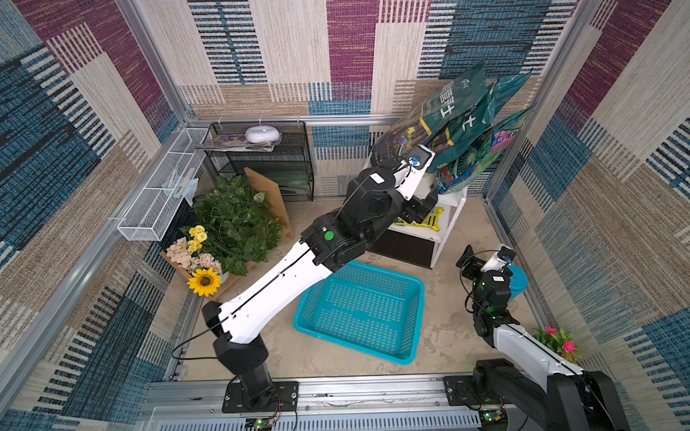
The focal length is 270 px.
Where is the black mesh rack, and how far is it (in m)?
(289, 165), 1.129 m
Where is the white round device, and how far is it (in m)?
(261, 134), 0.878 m
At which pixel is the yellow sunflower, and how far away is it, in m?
(203, 282), 0.712 m
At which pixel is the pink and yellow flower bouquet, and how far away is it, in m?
(186, 252), 0.756 m
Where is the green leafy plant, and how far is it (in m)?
(230, 214), 0.838 m
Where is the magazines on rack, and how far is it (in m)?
(234, 142), 0.927 m
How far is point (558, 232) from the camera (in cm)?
86.3
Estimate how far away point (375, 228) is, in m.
0.446
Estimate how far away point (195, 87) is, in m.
0.871
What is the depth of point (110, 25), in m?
0.662
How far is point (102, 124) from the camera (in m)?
0.635
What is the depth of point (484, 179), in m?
1.210
